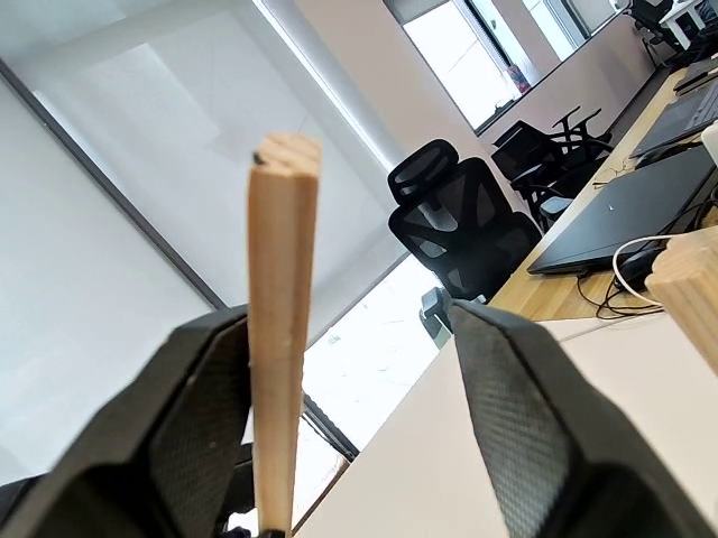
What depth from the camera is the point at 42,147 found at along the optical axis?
4.227 feet

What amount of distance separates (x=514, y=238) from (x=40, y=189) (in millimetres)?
1889

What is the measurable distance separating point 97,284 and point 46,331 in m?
0.226

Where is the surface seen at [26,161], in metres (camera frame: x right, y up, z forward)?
(-1.243, 0.477, 1.259)

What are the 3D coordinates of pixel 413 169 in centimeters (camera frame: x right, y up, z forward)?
(23.8, 51.8, 147.5)

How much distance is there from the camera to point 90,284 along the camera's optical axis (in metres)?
1.289

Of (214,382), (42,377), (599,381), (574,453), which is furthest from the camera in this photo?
(42,377)

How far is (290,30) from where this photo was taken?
5.225 feet

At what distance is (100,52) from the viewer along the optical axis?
142.9 cm

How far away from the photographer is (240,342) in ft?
0.267

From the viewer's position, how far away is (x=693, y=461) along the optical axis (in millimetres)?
272

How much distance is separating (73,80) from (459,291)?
5.992 feet

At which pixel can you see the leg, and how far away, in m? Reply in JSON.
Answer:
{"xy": [279, 336], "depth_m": 0.066}

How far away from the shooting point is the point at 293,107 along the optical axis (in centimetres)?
173.9

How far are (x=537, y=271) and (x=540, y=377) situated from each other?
28.16 inches

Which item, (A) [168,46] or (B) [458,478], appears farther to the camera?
(A) [168,46]

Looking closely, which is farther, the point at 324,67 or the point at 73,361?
the point at 324,67

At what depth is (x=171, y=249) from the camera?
1.409 m
